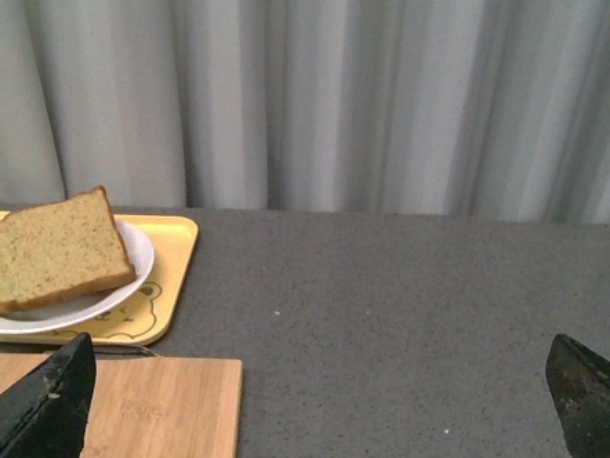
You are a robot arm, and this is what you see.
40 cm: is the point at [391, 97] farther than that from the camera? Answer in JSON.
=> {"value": true}
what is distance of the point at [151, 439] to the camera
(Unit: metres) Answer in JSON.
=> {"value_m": 0.39}
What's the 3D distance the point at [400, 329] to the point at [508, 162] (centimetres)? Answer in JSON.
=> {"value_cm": 31}
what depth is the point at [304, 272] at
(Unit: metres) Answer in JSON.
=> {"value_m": 0.61}
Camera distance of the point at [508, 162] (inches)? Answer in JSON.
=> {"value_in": 29}
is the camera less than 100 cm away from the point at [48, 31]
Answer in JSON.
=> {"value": true}
